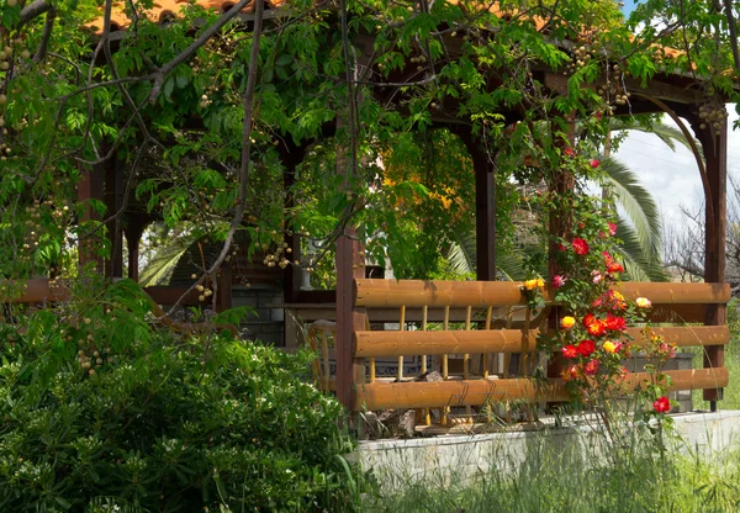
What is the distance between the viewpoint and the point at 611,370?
7.71 metres

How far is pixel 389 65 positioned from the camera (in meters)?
6.70

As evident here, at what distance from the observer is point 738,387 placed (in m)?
11.9

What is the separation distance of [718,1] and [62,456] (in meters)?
3.44

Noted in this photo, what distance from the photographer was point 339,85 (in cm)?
475

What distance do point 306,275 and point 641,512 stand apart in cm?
758

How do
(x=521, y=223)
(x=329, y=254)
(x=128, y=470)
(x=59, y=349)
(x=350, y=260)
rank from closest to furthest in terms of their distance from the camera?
(x=59, y=349) < (x=128, y=470) < (x=350, y=260) < (x=329, y=254) < (x=521, y=223)

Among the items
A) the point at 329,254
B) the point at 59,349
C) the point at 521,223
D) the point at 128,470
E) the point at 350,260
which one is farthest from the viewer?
the point at 521,223

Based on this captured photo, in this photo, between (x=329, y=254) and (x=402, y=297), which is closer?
(x=402, y=297)

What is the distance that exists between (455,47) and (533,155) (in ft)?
2.97

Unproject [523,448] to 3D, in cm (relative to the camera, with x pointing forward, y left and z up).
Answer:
(677, -90, -113)

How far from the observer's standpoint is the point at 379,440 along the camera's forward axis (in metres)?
6.94

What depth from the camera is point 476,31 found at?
5816 millimetres

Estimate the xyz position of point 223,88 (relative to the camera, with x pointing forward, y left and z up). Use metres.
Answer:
(7.70, 0.98, 1.13)

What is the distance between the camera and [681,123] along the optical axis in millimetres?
9156

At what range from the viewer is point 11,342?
20.4 ft

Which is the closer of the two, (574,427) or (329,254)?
(574,427)

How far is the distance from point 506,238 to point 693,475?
6738 millimetres

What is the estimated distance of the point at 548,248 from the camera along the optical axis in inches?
317

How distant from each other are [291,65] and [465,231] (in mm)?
4501

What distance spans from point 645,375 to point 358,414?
8.35ft

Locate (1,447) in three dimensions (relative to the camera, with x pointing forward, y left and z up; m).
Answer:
(5.03, 1.61, -0.83)

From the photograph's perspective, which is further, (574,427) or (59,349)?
(574,427)
